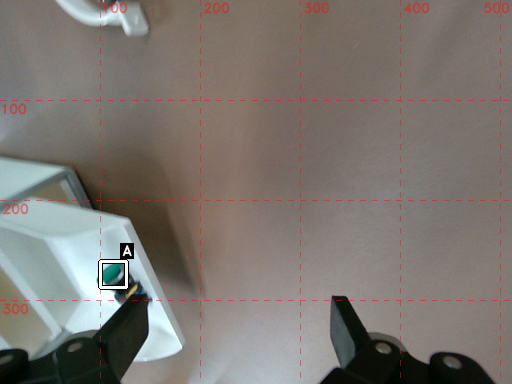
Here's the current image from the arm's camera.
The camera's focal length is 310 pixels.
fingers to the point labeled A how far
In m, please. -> 0.342 m away.
